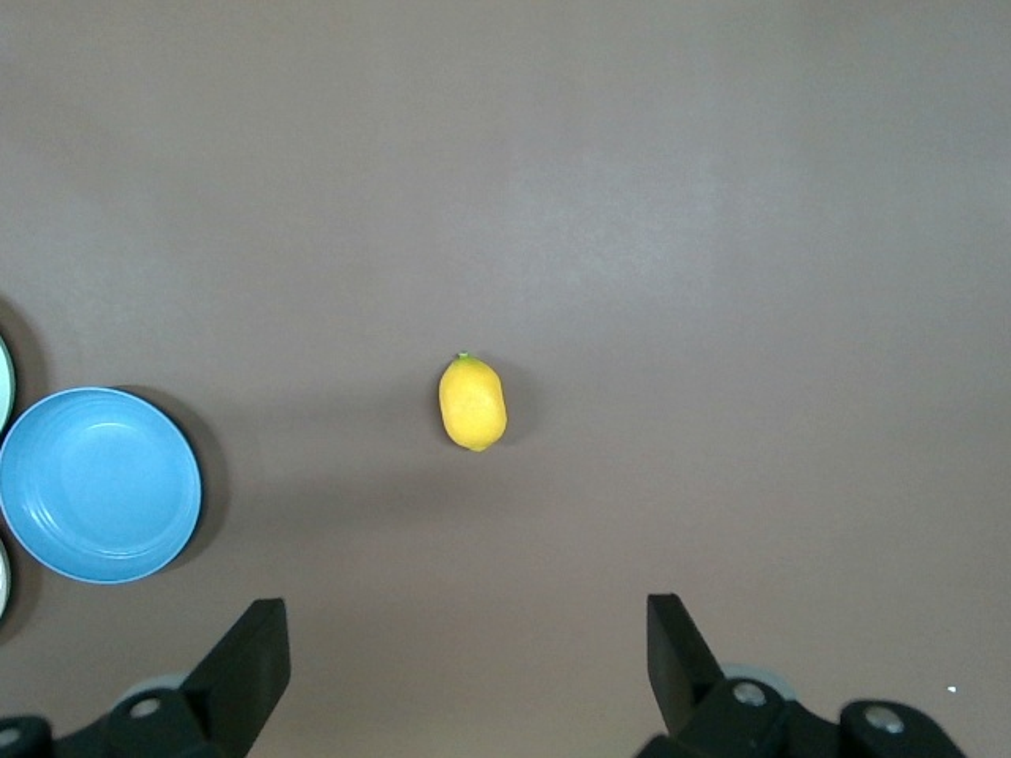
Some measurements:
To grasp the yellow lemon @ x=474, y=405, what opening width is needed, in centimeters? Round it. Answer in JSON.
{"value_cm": 6}
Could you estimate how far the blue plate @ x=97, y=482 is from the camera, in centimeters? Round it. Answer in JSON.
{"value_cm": 61}
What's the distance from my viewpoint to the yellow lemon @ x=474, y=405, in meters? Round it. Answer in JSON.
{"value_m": 0.55}
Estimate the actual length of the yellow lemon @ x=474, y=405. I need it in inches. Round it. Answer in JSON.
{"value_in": 4}
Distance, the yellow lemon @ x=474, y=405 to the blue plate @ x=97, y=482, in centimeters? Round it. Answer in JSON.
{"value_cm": 40}
